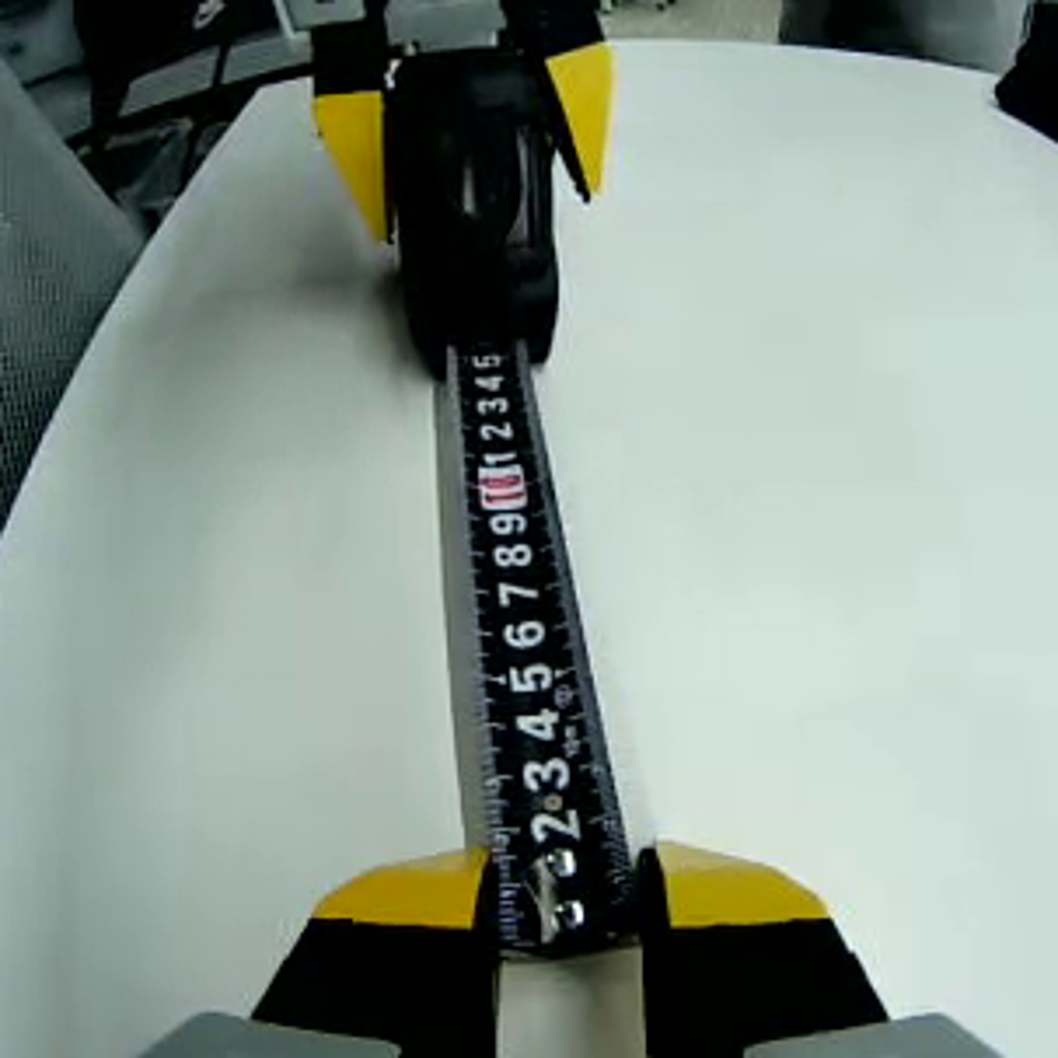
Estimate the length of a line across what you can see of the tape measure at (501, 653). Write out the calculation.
Physical size ~ 2.6 cm
Edges: (455, 663), (581, 637)
Size in the image = sqrt((581 - 455)**2 + (663 - 637)**2) = 129 px
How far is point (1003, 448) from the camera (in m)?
0.193
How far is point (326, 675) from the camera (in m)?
0.153
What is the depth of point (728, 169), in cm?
31.9
